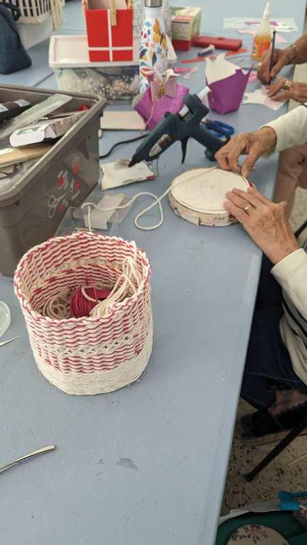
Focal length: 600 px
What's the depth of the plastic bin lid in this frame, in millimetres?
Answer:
About 1417 millimetres
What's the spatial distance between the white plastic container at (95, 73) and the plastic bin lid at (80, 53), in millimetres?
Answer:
About 70 millimetres
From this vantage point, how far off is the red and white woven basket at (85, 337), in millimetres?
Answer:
About 757 millimetres
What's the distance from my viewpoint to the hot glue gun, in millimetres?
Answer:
About 1174 millimetres
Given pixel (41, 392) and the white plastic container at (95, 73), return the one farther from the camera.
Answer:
The white plastic container at (95, 73)
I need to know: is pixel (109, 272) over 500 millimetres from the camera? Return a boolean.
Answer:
True
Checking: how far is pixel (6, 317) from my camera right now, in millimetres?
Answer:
About 916 millimetres
